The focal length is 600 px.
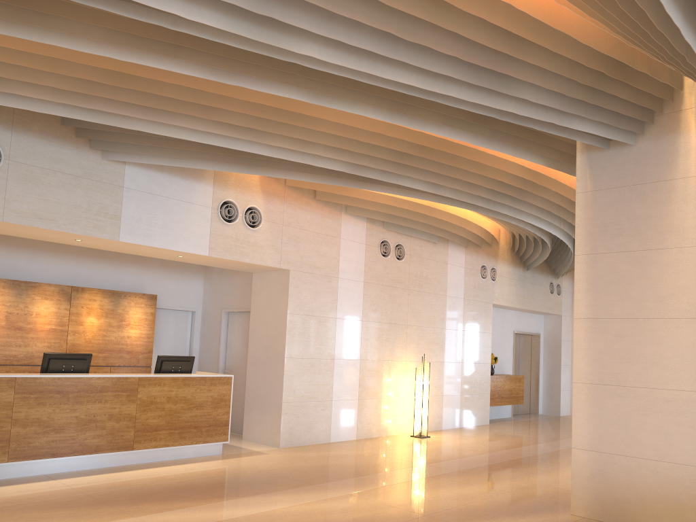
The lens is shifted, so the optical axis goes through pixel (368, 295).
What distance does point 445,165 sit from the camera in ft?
24.4

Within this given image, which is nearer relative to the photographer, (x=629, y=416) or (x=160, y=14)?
(x=160, y=14)

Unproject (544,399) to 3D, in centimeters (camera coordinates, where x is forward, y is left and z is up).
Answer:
(1583, -462, -274)

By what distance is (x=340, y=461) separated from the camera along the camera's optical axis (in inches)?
312

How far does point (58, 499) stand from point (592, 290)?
5.33 meters

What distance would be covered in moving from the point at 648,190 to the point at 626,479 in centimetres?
264

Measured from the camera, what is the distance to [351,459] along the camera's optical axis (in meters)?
8.06

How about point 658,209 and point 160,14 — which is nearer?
point 160,14

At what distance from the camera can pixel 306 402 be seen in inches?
358

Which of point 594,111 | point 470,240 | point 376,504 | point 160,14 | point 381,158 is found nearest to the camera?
point 160,14

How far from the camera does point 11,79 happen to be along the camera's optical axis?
17.5ft

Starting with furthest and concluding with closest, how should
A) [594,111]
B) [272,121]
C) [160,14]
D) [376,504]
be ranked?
1. [272,121]
2. [376,504]
3. [594,111]
4. [160,14]

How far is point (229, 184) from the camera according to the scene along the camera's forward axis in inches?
322

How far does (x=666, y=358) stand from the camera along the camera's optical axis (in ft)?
17.4

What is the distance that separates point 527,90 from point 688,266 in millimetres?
2090

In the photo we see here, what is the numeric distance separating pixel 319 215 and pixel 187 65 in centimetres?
485

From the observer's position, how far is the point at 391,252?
10676 mm

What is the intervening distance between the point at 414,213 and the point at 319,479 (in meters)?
5.27

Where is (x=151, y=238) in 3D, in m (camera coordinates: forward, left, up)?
(7.32, 2.63, 0.69)

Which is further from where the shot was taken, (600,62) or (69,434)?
(69,434)

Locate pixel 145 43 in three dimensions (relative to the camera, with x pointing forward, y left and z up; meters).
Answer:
(4.43, 1.64, 1.86)

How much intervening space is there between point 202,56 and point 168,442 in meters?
4.75

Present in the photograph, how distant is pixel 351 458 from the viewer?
8166 millimetres
